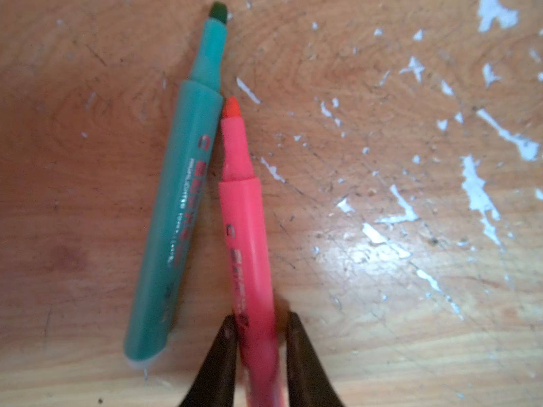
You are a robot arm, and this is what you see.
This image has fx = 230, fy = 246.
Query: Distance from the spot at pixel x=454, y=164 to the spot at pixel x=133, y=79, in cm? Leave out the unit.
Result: 12.6
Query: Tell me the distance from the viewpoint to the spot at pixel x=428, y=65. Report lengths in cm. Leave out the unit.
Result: 8.6
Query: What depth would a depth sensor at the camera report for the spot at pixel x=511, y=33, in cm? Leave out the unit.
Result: 8.7
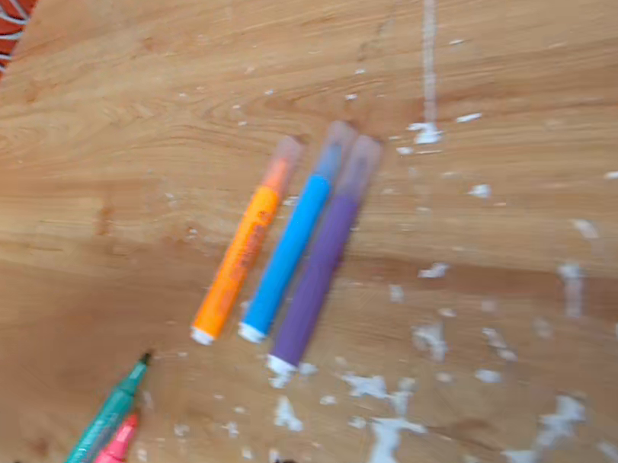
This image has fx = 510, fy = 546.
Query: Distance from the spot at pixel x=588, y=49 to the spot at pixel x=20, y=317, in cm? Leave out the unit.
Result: 41.4
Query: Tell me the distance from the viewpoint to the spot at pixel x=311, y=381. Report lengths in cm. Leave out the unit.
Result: 28.2
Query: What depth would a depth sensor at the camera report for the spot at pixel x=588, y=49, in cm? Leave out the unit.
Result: 30.3
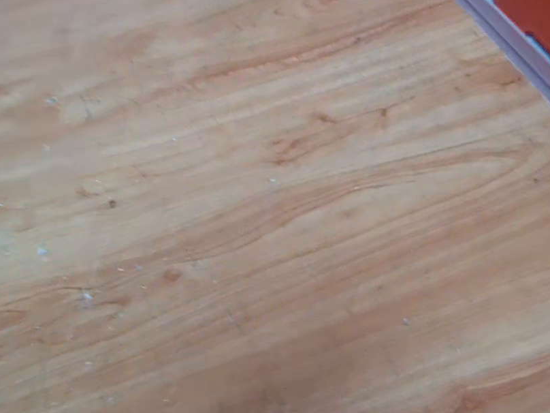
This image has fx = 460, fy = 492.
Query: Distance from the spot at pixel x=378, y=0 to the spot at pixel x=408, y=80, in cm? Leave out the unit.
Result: 8.6
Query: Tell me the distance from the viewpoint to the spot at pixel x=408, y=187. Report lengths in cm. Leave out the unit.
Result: 27.7
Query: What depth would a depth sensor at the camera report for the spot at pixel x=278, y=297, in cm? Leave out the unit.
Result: 23.8
